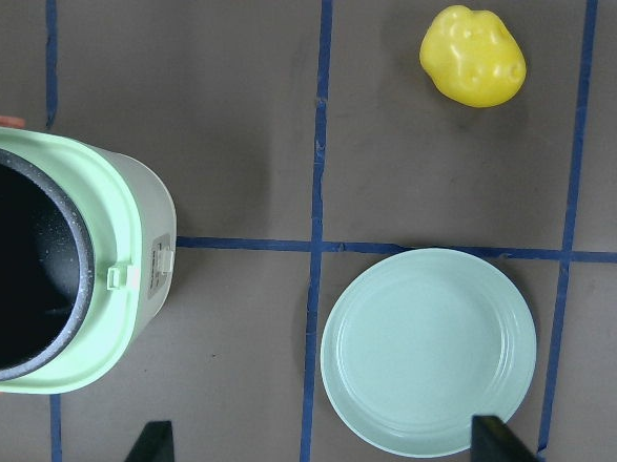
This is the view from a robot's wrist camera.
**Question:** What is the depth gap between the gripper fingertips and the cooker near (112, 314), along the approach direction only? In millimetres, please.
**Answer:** 138 millimetres.

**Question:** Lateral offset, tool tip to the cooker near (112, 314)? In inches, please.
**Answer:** Left by 4.6 inches.

